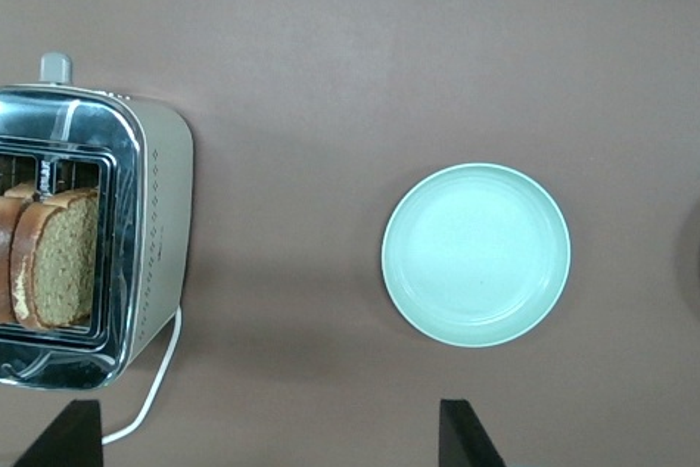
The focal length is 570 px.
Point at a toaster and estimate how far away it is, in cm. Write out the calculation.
Location: (53, 136)
Edges: (64, 388), (79, 87)
Size in the image = √((79 − 64)² + (388 − 87)²) = 301 px
Real size ≈ 24.7 cm
Depth = focal length × real size / size in the image = 570 × 24.7 / 301 = 46.8 cm
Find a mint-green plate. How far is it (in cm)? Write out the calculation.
Location: (475, 245)
Edges: (382, 254), (569, 254)
Size in the image = 569 − 382 = 187 px
Real size ≈ 19.9 cm
Depth = focal length × real size / size in the image = 570 × 19.9 / 187 = 60.7 cm
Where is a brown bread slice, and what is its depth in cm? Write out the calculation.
Location: (56, 232)
Edges: (49, 328), (56, 195)
Size in the image = √((56 − 49)² + (328 − 195)²) = 133 px
Real size ≈ 10.3 cm
Depth = focal length × real size / size in the image = 570 × 10.3 / 133 = 44.1 cm
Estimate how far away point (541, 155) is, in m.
0.613
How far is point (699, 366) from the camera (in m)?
0.629
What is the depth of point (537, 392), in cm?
64.0
